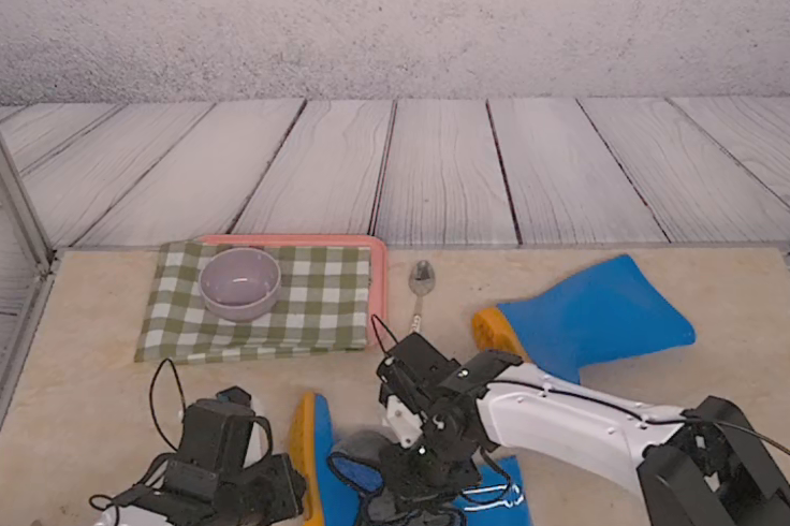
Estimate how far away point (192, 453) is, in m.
0.712
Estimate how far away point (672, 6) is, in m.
0.979
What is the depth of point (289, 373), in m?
1.088
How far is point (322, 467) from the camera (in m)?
0.927
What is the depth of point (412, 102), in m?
1.083
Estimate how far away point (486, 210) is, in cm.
122.6
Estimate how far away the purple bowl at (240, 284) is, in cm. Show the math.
Endpoints: (199, 277), (280, 291)
Real size ≈ 11.8 cm
Size in pixels = sqrt((280 - 199)^2 + (291 - 277)^2) = 82 px
Focal length ≈ 810 px
Depth = focal length * real size / size in pixels = 810 * 11.8 / 82 = 116.6 cm
